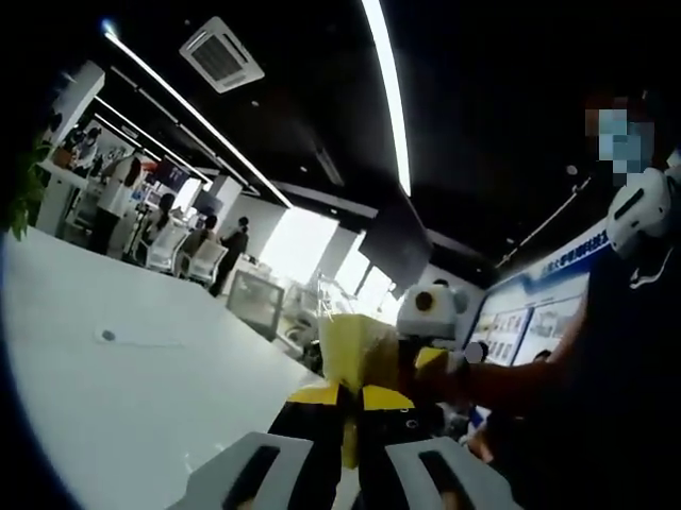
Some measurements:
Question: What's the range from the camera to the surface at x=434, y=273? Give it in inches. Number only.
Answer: 162.4

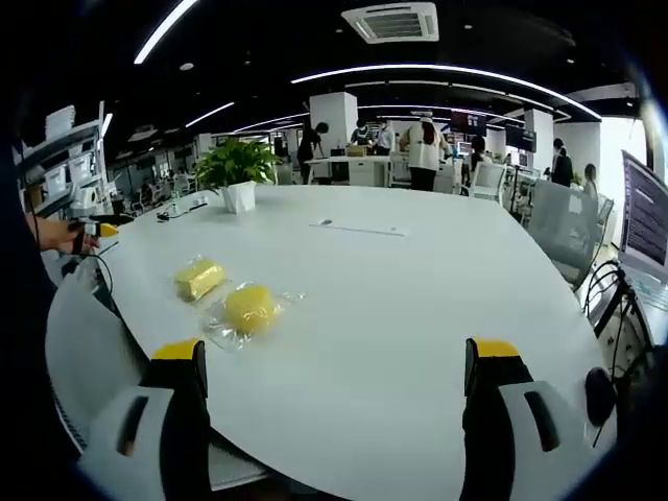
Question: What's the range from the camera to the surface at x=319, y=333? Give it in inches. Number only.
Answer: 11.6

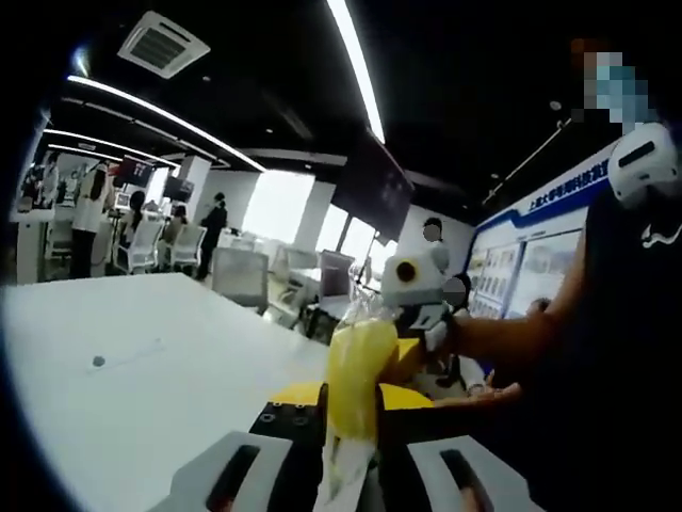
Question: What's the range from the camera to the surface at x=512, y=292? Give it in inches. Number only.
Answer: 72.3

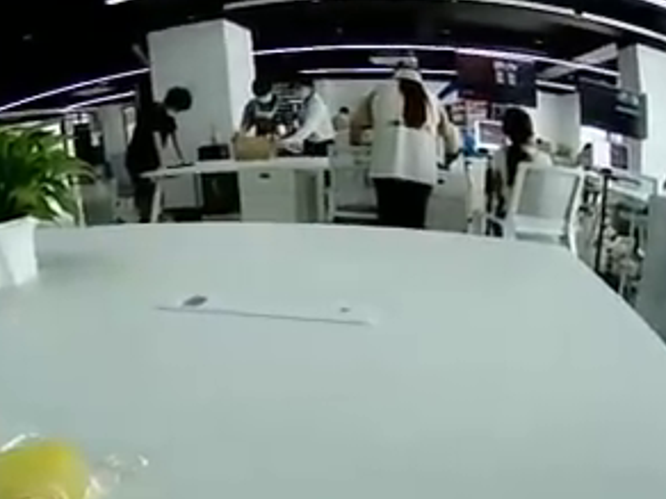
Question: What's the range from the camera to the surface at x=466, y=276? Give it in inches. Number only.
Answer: 33.8

